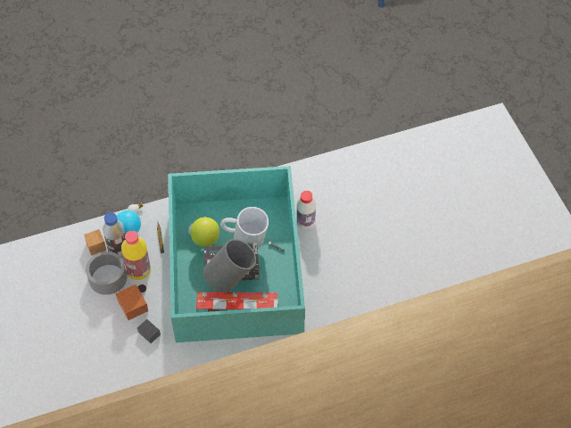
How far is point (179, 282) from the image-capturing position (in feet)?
8.42

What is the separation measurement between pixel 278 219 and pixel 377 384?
0.57 meters

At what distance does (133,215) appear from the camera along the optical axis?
2605 mm

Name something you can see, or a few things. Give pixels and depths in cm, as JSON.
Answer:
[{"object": "bottle", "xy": [306, 210], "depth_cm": 258.8}, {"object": "box", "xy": [132, 302], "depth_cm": 249.6}]

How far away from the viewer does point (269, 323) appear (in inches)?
95.87

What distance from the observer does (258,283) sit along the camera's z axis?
2563 mm

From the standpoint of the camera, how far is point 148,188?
3683 millimetres

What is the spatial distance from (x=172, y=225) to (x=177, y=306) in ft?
0.63

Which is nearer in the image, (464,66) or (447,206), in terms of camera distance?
(447,206)

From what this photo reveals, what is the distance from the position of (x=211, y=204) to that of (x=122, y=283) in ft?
1.03

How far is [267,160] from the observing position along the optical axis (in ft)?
12.30

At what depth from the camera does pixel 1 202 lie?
11.976ft

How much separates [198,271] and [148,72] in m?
1.58

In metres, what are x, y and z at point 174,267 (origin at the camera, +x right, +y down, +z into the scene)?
(-0.258, 0.123, 2.481)

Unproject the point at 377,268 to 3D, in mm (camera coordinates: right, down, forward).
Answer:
(224, 133, 2590)

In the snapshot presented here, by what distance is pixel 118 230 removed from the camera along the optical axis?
252.0 cm

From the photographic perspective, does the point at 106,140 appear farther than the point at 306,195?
Yes
